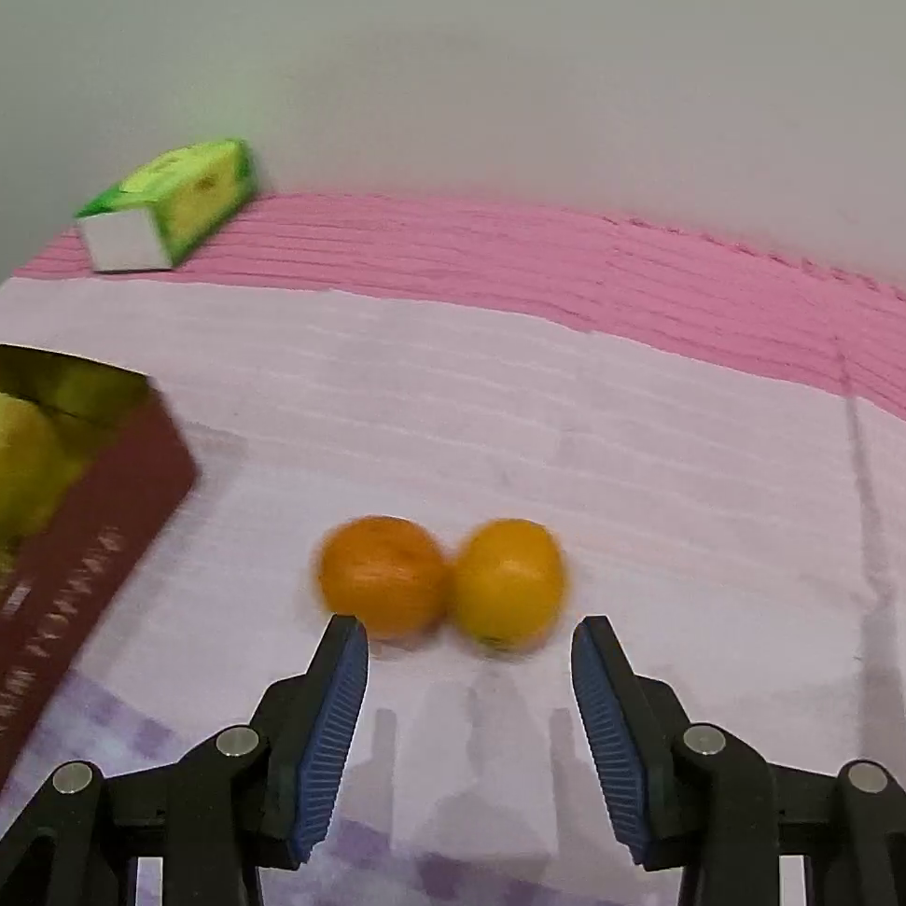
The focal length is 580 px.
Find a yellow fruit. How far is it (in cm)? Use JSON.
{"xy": [509, 564], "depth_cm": 16.3}
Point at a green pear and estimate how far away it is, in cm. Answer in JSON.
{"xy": [2, 459], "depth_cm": 17.6}
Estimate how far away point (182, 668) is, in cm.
17.3
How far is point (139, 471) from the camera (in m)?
0.194
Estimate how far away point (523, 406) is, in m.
0.249
